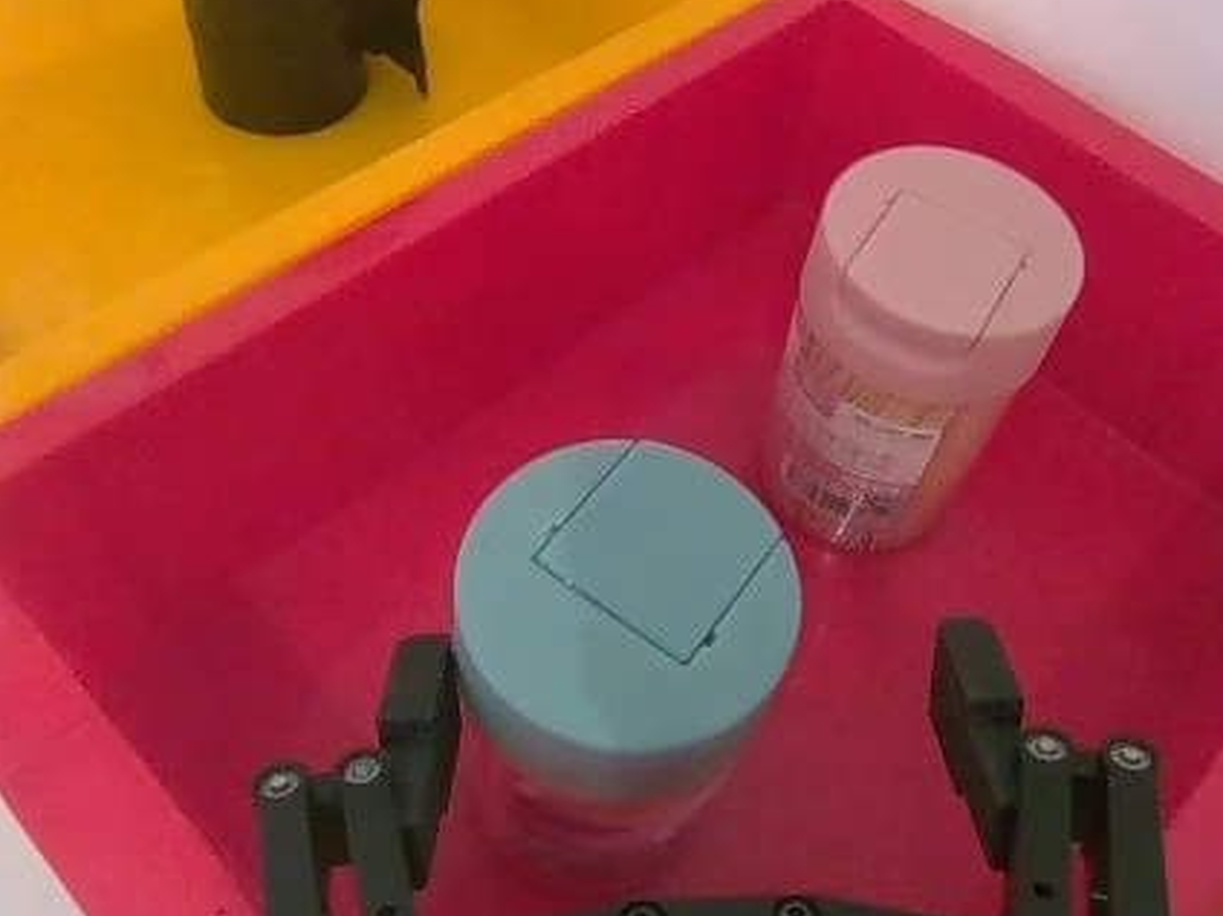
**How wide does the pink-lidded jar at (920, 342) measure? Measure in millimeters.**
45 millimeters

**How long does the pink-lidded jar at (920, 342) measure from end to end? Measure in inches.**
3.5 inches

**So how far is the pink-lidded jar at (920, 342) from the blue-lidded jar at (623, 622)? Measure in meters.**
0.081 meters

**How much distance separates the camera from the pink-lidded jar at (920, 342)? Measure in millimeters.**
199 millimeters

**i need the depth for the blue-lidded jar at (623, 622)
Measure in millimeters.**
150 millimeters

